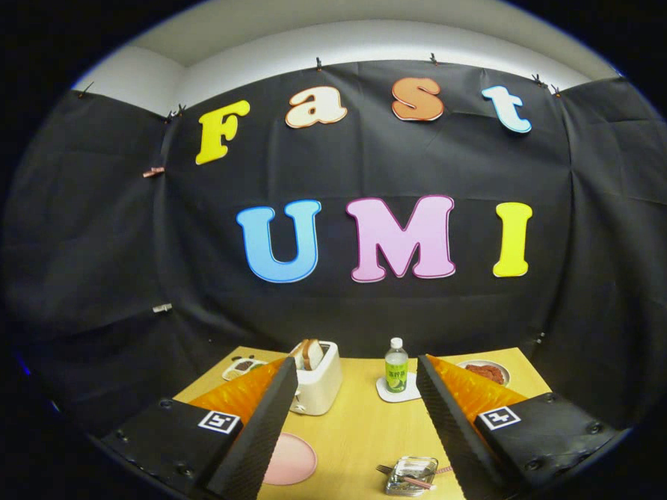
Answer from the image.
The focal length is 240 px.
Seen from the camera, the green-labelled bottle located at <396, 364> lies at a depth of 0.54 m.
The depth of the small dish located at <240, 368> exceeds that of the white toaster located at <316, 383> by 0.28 m.
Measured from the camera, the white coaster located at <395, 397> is 0.54 m away.
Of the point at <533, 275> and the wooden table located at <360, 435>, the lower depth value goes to the wooden table located at <360, 435>.
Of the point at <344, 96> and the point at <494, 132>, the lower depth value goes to the point at <494, 132>.
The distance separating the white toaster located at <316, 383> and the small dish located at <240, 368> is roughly 0.45 m.
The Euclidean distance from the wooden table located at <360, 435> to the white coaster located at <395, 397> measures 0.17 m.
